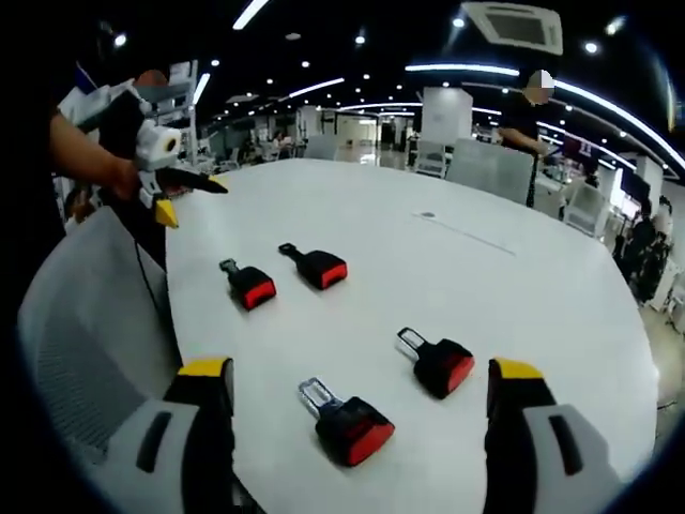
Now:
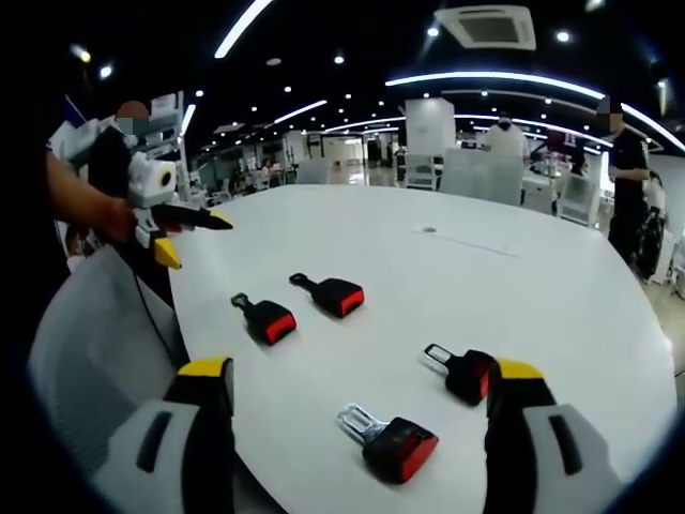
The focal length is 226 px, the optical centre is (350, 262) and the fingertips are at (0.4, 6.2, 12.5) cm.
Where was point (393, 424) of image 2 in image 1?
[350, 403]
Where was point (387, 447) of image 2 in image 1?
[340, 427]
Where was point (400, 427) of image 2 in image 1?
[356, 408]
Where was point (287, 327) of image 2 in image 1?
[266, 293]
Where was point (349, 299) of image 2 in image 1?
[331, 272]
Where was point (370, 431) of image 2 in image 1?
[327, 406]
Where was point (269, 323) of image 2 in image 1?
[249, 289]
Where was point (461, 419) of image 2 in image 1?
[426, 409]
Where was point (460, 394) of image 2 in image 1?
[426, 383]
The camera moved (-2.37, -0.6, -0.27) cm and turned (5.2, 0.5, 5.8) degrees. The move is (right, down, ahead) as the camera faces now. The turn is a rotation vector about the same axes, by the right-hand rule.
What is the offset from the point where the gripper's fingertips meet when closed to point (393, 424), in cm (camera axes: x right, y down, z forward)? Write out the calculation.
Same point in image 1: (350, 403)
Lens distortion: too large to triangulate
Depth by eye ≈ 14.6 cm
Right of the camera ≈ 3.5 cm
Down from the camera ≈ 13.1 cm
From the fingertips = (right, down, depth) - fingertips = (3.5, 13.1, 14.6) - (0.4, 6.2, 12.5) = (3.1, 6.9, 2.1) cm
Between the fingers? no
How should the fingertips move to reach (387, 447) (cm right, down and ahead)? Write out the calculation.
Same point in image 1: (340, 427)
Lens distortion: too large to triangulate
Depth by eye ≈ 12.6 cm
Right of the camera ≈ 2.8 cm
Down from the camera ≈ 13.9 cm
From the fingertips = (right, down, depth) - fingertips = (2.8, 13.9, 12.6) - (0.4, 6.2, 12.5) = (2.4, 7.7, 0.1) cm
Between the fingers? no
